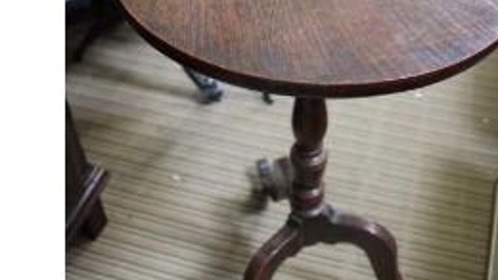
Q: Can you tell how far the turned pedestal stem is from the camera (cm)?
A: 130 cm
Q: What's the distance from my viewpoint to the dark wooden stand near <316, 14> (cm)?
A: 102 cm
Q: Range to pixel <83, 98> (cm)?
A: 191 cm
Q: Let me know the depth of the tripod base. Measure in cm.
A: 138 cm
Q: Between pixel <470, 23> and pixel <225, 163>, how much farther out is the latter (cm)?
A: 76 cm
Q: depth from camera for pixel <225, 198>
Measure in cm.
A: 169 cm
